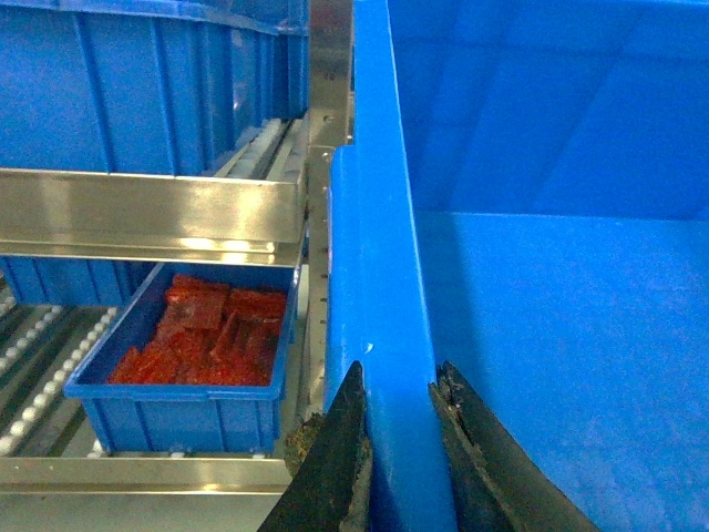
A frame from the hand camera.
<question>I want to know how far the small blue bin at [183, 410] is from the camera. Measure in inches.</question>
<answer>Roughly 29.8 in</answer>
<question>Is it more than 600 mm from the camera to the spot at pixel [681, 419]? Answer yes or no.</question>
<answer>No</answer>
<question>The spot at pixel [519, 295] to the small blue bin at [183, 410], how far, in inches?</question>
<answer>Roughly 25.7 in</answer>
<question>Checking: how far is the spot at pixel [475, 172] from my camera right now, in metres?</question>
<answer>Roughly 0.300 m</answer>
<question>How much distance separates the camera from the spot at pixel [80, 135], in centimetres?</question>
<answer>Roughly 43.2 cm</answer>
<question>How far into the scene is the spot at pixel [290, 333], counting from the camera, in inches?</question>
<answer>Roughly 34.3 in</answer>
